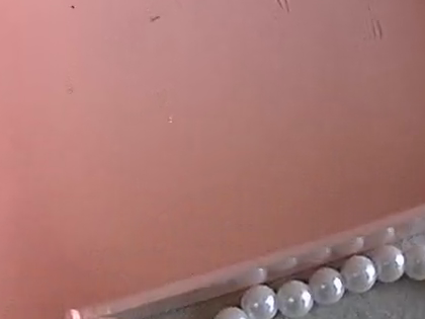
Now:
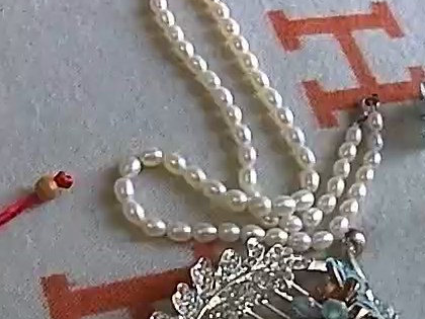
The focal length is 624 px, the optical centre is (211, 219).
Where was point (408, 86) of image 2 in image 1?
out of view
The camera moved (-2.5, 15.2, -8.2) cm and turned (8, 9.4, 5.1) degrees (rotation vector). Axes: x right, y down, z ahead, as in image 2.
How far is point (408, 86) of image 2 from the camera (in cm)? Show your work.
Match in image 1: out of view, so can't triangulate
Depth by eye ≈ 19.4 cm
